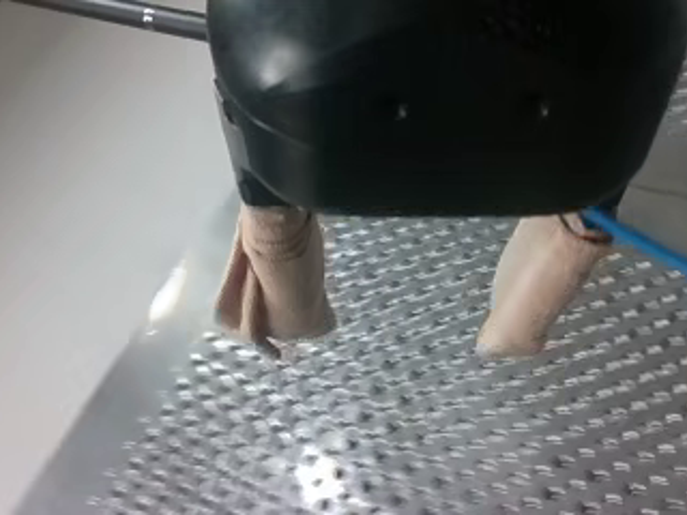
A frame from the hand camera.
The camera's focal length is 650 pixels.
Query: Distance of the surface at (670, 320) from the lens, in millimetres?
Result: Close to 417 millimetres.
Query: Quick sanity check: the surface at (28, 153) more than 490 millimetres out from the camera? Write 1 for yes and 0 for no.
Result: 1
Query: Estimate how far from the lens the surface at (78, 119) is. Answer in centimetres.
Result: Its depth is about 68.7 centimetres.
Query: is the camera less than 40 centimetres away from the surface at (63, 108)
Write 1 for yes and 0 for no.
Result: 0
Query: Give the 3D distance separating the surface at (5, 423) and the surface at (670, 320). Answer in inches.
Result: Close to 18.5 inches.
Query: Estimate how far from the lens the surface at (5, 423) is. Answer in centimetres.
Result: Estimated at 48.2 centimetres.
